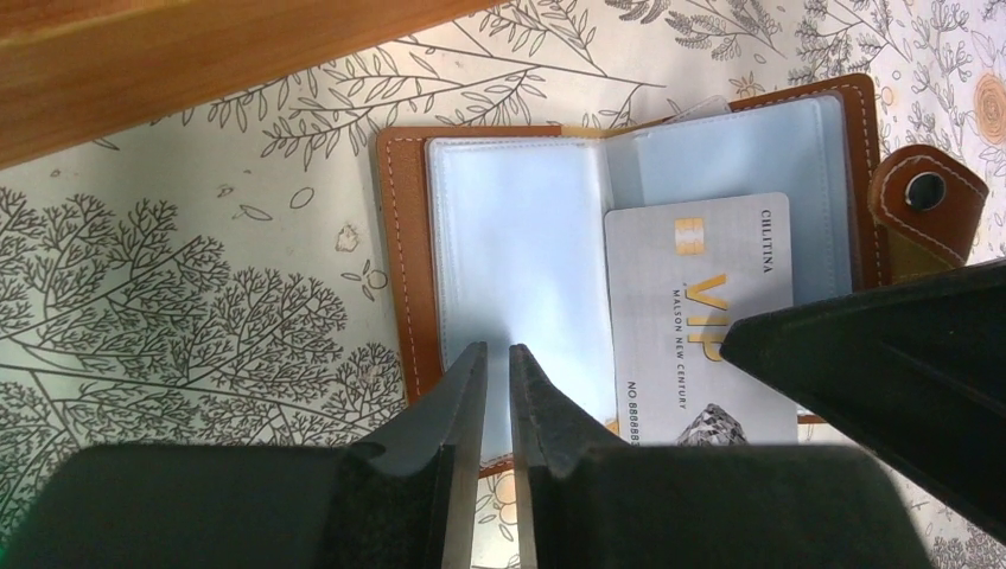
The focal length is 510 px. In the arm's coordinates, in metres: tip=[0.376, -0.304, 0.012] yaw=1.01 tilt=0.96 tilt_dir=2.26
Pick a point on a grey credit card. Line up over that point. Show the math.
Grey credit card: pixel (700, 261)
Where the gripper would land: (491, 352)
Error right in the image ≈ 0.059 m
Error up in the image ≈ 0.028 m
Image right, in the arm's axes = (cos(yaw), sin(yaw)) = (cos(1.01), sin(1.01)) = (0.532, 0.847)
Image up, in the arm's axes = (-sin(yaw), cos(yaw)) = (-0.847, 0.532)
Move = error right × image right + error up × image up = 0.059 × (0.532, 0.847) + 0.028 × (-0.847, 0.532) = (0.008, 0.065) m
New position = tip + move = (0.376, -0.304) + (0.008, 0.065) = (0.384, -0.239) m
Length of the move = √(0.008² + 0.065²) = 0.065 m
Lined up before moving (within 0.02 m)? 0.065 ≥ 0.02, so no
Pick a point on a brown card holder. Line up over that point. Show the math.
Brown card holder: pixel (912, 240)
Where the gripper would land: (491, 352)
Error right in the image ≈ 0.092 m
Error up in the image ≈ 0.032 m
Image right, in the arm's axes = (cos(yaw), sin(yaw)) = (cos(1.01), sin(1.01)) = (0.532, 0.847)
Image up, in the arm's axes = (-sin(yaw), cos(yaw)) = (-0.847, 0.532)
Move = error right × image right + error up × image up = 0.092 × (0.532, 0.847) + 0.032 × (-0.847, 0.532) = (0.022, 0.095) m
New position = tip + move = (0.376, -0.304) + (0.022, 0.095) = (0.398, -0.209) m
Length of the move = √(0.022² + 0.095²) = 0.098 m
Lined up before moving (within 0.02 m)? 0.098 ≥ 0.02, so no
